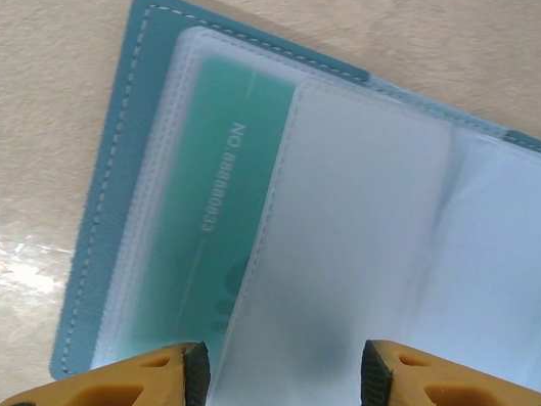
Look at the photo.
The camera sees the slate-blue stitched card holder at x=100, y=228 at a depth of 3.9 in.
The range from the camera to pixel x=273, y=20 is 4.0 in.
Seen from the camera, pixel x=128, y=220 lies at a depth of 3.9 in.
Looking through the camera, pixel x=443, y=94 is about 4.4 in away.
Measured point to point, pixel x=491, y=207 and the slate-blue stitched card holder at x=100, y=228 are 4.1 in apart.
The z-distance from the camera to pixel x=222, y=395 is 4.4 in.
